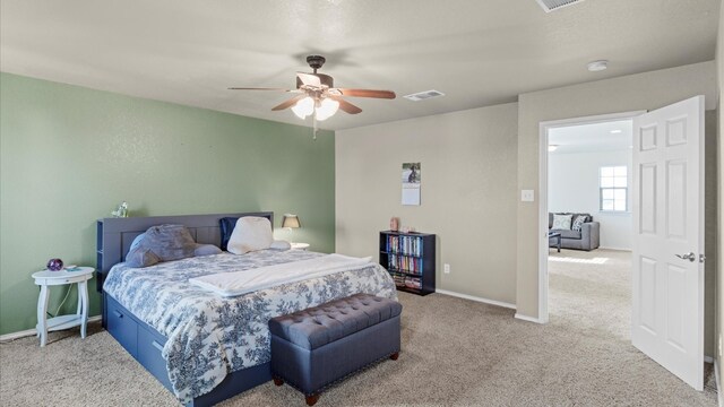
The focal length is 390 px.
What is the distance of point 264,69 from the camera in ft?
11.1

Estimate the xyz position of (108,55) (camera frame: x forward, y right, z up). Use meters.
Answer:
(3.10, -2.04, 1.18)

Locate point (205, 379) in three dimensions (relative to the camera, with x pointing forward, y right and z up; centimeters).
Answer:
(238, -97, -108)

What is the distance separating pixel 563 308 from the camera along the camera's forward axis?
15.1 feet

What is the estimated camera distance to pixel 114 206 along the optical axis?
4.21m

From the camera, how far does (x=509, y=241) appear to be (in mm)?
4719

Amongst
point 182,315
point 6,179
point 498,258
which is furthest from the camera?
point 498,258

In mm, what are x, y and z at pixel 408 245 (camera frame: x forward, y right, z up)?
(5469, 665, -600)

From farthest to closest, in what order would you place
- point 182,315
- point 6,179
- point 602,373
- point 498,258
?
point 498,258
point 6,179
point 602,373
point 182,315

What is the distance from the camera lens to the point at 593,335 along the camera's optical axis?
3.72m

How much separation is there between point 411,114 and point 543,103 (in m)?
1.79

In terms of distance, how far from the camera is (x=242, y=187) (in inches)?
211

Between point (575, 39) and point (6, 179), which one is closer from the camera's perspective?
point (575, 39)

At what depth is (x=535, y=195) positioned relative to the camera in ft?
13.5

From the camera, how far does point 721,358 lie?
241 centimetres

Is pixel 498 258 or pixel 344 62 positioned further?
pixel 498 258

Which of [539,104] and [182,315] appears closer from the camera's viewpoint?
[182,315]

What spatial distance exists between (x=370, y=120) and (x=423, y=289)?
2572 millimetres

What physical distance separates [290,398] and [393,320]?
37.3 inches

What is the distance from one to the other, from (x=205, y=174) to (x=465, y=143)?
341 cm

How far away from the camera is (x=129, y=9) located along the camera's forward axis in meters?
2.33

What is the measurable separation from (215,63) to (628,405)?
3.94 m

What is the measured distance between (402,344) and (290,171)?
3.40 m
